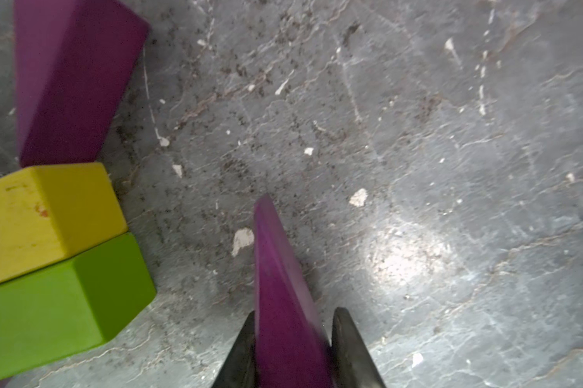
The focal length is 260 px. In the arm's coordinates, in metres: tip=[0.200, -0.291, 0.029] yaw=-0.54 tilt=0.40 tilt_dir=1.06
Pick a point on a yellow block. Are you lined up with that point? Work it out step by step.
Yellow block: at (29, 219)
Where the gripper would land: (298, 328)
Offset right in the picture ≈ -0.085 m
Offset up in the picture ≈ 0.040 m
Picture right, in the arm's axes = (cos(yaw), sin(yaw)) = (cos(-0.54), sin(-0.54)) = (0.858, -0.514)
Picture up, in the arm's axes = (-sin(yaw), cos(yaw)) = (0.514, 0.858)
Move = offset right × picture right + offset up × picture up = -0.085 × (0.858, -0.514) + 0.040 × (0.514, 0.858) = (-0.052, 0.078) m
New position = tip + move = (0.200, -0.291) + (-0.052, 0.078) = (0.148, -0.213) m
Distance to move = √((-0.052)² + 0.078²) = 0.094 m
Lined up (within 0.02 m)? 0.094 ≥ 0.02, so no
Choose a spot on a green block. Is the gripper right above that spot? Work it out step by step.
Green block: at (49, 315)
Where the gripper would land: (298, 328)
Offset right in the picture ≈ -0.081 m
Offset up in the picture ≈ 0.011 m
Picture right, in the arm's axes = (cos(yaw), sin(yaw)) = (cos(-0.54), sin(-0.54)) = (0.858, -0.514)
Picture up, in the arm's axes = (-sin(yaw), cos(yaw)) = (0.514, 0.858)
Move = offset right × picture right + offset up × picture up = -0.081 × (0.858, -0.514) + 0.011 × (0.514, 0.858) = (-0.064, 0.051) m
New position = tip + move = (0.200, -0.291) + (-0.064, 0.051) = (0.136, -0.240) m
Distance to move = √((-0.064)² + 0.051²) = 0.082 m
Lined up (within 0.02 m)? 0.082 ≥ 0.02, so no
